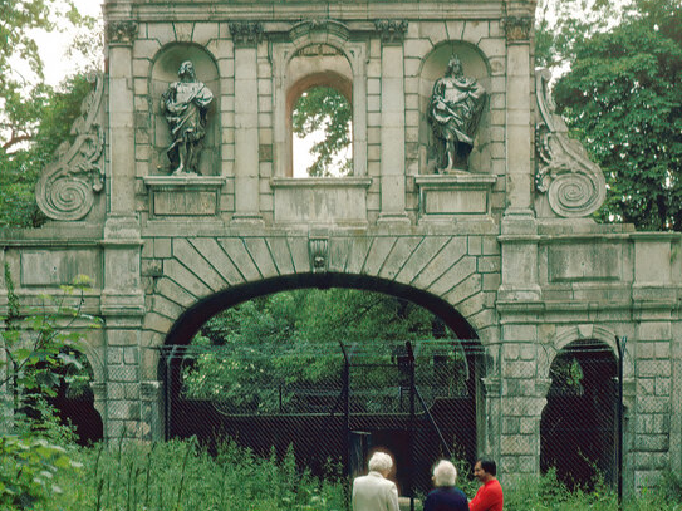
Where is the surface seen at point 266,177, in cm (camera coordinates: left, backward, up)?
(114, -1855, 120)

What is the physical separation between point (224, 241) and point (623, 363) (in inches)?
246

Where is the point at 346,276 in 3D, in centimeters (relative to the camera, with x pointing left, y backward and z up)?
(-8, -1869, -33)

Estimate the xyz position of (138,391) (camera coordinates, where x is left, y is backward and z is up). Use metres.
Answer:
(3.07, -18.29, -2.05)

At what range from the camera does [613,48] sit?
28.2m

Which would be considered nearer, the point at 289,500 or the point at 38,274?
the point at 289,500

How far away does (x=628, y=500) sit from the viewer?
16.9m

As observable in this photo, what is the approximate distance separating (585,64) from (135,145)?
12.8 meters

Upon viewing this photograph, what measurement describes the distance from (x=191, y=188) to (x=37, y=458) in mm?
10698

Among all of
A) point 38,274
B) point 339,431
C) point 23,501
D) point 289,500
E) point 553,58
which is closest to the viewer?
point 23,501

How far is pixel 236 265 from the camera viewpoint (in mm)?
18390

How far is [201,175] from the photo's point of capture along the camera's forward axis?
18.6m

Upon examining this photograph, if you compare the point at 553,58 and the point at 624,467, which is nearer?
the point at 624,467

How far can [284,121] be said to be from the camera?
18670 millimetres

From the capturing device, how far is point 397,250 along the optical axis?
1843 cm

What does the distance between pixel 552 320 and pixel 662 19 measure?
13.0 meters

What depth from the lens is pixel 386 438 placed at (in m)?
23.8

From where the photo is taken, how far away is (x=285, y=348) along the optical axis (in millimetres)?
17438

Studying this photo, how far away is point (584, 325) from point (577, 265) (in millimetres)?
916

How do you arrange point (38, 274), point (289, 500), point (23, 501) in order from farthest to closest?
point (38, 274) > point (289, 500) > point (23, 501)

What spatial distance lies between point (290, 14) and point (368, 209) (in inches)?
128

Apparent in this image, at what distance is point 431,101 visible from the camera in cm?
1872
